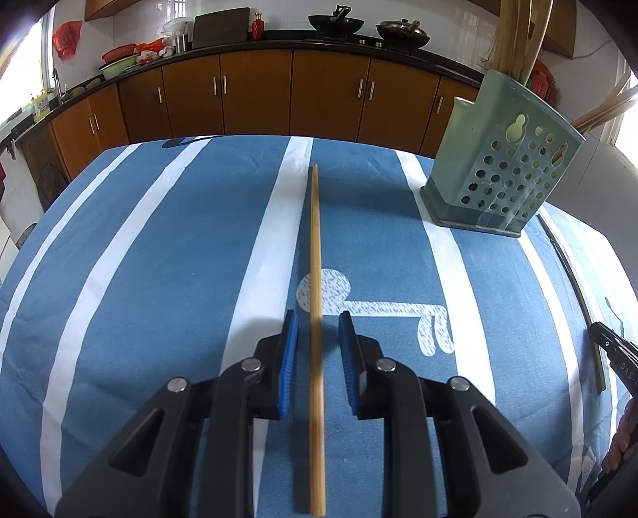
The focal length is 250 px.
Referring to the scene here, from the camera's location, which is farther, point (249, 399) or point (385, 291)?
point (385, 291)

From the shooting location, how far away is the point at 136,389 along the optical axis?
3.56 inches

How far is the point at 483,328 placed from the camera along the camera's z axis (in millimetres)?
134

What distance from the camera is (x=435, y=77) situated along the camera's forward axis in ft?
2.852

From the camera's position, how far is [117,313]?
0.115m

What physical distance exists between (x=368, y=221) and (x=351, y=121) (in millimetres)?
1184

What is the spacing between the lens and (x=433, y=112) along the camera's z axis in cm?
103.3

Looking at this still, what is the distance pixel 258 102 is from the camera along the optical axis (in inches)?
41.63

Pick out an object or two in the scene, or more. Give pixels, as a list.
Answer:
- dark countertop [359,43]

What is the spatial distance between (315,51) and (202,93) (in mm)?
629

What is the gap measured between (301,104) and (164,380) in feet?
4.256

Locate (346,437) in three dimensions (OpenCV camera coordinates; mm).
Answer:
(13, 83, 92)

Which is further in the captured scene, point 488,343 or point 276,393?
point 488,343

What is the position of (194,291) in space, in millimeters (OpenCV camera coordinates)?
(-75, 19, 134)

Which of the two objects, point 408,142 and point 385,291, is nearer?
point 385,291

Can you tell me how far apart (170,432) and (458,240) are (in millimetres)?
224

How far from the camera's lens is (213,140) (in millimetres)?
260

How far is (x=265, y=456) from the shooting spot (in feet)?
0.273
